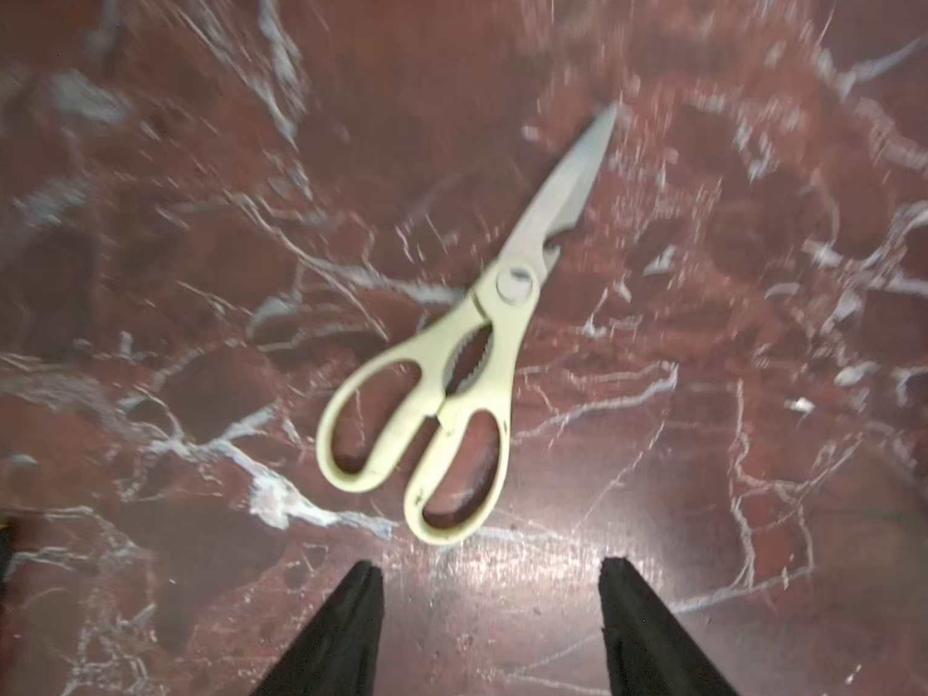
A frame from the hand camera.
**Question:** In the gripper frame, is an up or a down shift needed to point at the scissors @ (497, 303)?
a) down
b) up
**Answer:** b

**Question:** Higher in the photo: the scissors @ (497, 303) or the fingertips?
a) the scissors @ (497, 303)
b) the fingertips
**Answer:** a

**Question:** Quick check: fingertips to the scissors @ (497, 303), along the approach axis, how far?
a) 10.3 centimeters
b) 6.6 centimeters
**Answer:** a

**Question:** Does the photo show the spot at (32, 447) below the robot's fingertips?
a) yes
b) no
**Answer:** b

